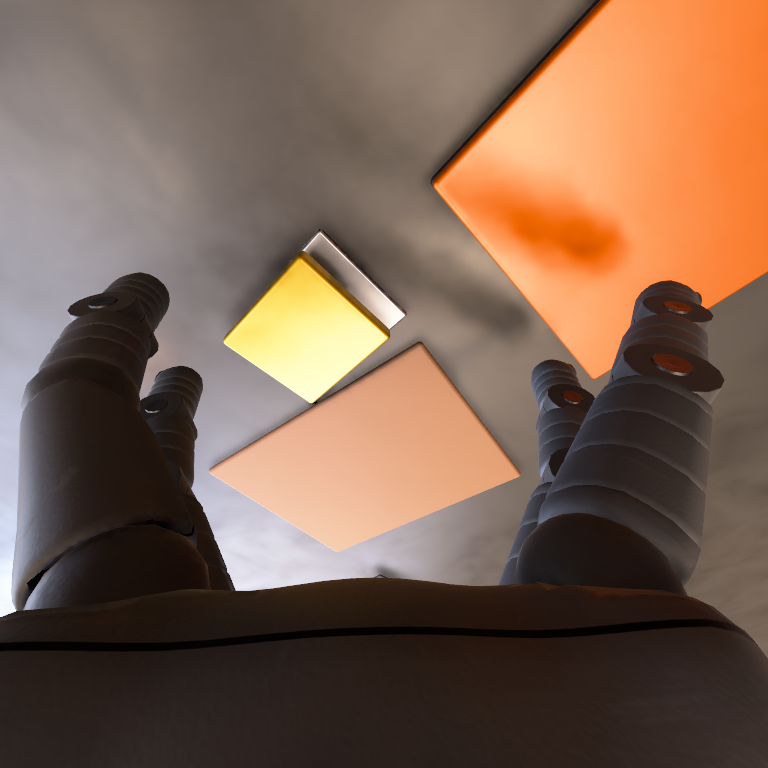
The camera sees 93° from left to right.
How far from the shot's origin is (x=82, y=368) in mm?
72

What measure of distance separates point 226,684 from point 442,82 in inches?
5.79

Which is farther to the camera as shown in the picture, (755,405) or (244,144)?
(755,405)

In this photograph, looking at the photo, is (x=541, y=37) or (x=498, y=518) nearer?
(x=541, y=37)

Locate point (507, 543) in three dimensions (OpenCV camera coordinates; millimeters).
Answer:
(96, 124, 281)

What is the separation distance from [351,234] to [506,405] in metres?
0.118

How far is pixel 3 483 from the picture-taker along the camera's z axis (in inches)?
8.66

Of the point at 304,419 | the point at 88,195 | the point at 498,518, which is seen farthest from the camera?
the point at 498,518

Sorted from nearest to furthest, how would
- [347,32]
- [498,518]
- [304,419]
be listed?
[347,32] < [304,419] < [498,518]

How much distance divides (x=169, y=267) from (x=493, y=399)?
161 millimetres

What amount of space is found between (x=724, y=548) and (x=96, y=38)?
1.551 feet

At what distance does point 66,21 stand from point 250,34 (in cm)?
5.1

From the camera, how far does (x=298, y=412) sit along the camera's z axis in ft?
0.632

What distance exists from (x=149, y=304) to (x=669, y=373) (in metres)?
0.133

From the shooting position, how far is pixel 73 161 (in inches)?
4.79

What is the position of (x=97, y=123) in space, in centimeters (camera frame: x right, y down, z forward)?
(-9.2, -8.3, 11.6)

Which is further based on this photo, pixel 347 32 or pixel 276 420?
pixel 276 420

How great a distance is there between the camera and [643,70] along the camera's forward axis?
104mm

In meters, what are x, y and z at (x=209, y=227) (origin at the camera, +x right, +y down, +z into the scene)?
(-0.065, -0.059, 0.135)

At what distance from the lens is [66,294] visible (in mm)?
149

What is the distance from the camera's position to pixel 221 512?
0.803 feet

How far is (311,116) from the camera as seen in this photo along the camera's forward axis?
4.58 inches

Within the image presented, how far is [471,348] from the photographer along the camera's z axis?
6.75 inches
